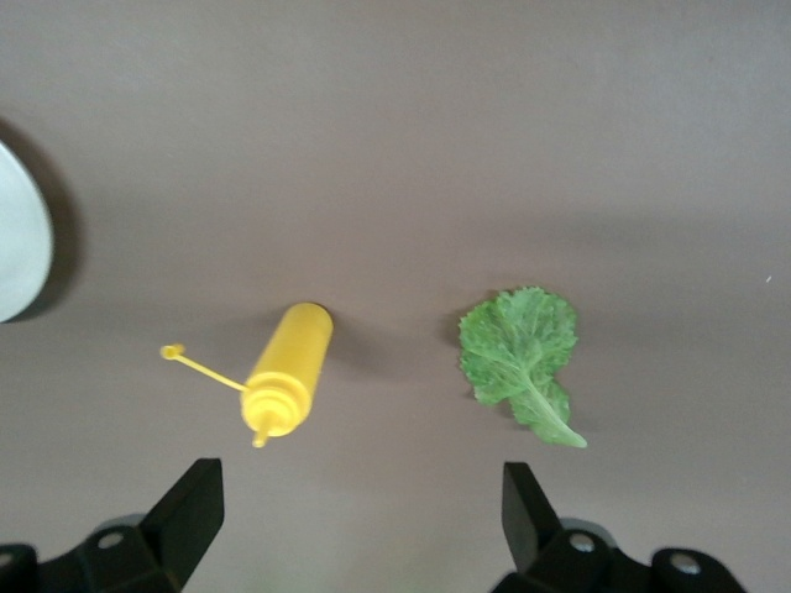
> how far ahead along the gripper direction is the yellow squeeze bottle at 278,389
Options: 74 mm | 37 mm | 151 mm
151 mm
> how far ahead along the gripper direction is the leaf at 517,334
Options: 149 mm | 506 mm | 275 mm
275 mm
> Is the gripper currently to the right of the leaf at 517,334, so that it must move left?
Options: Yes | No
No
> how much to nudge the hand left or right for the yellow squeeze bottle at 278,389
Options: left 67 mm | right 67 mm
left 67 mm
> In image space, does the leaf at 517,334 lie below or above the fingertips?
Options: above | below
above
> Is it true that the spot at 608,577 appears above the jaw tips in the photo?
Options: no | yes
no
